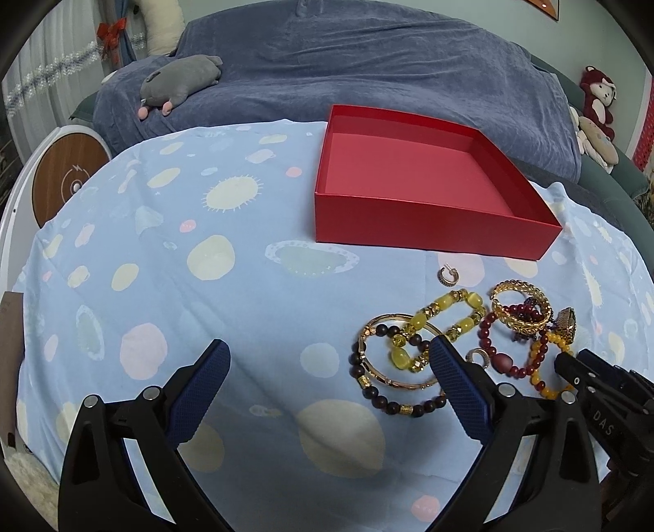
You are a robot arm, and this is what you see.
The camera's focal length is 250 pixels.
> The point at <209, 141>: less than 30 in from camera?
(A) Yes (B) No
A
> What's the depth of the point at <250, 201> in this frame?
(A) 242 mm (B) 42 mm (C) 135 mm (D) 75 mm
A
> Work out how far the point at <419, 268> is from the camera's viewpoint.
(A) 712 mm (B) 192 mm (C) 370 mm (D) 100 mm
B
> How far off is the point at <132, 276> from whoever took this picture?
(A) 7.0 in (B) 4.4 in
A
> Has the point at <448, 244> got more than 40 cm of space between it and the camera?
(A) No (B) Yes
A
